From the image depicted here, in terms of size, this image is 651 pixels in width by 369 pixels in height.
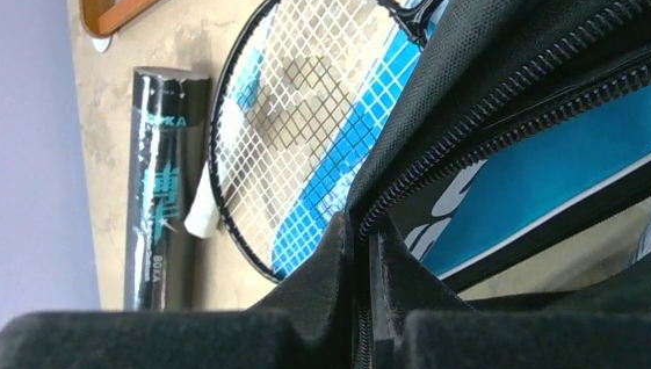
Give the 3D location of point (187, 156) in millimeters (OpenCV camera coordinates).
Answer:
(-129, -27, 489)

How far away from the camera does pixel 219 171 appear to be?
43.2cm

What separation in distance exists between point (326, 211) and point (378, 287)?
0.887 ft

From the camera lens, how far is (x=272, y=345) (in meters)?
0.034

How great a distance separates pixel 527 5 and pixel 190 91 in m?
0.408

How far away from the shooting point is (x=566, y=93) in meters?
0.105

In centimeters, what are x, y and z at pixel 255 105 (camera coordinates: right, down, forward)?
(-5.2, -6.0, 38.6)

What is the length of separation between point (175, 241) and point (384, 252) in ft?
1.458

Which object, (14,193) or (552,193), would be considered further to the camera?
(14,193)

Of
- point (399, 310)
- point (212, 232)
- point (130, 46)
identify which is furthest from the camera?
point (130, 46)

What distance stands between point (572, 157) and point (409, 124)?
0.545 ft

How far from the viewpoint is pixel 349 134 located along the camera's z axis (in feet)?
1.105

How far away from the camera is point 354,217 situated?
12.4cm

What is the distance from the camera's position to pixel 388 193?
0.392 ft

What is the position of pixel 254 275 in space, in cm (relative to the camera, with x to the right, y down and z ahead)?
(-6.4, 8.3, 47.3)

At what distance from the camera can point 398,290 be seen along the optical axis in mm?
86

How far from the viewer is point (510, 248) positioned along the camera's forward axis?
270 mm

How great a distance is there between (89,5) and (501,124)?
2.130ft

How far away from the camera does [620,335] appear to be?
0.104ft

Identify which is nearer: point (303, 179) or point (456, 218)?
point (456, 218)

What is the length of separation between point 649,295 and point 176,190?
0.403 m

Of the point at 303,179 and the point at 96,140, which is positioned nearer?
the point at 303,179

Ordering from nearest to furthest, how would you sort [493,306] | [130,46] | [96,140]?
1. [493,306]
2. [130,46]
3. [96,140]
